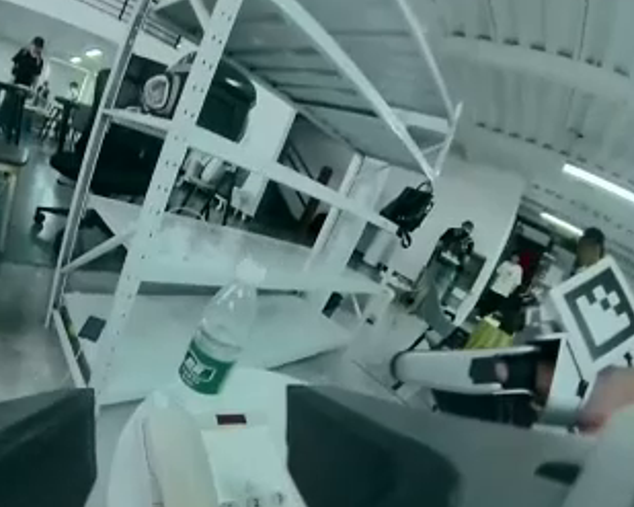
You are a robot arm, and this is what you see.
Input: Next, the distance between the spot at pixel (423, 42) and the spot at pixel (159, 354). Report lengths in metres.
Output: ~1.861 metres
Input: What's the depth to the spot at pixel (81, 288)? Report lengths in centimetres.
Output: ~114.2 centimetres
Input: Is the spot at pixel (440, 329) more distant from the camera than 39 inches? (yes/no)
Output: yes
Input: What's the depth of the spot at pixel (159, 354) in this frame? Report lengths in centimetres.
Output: ~111.5 centimetres
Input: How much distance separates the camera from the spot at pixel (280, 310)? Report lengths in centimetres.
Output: ~229.4 centimetres
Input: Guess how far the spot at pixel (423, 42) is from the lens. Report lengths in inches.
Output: ~54.2 inches
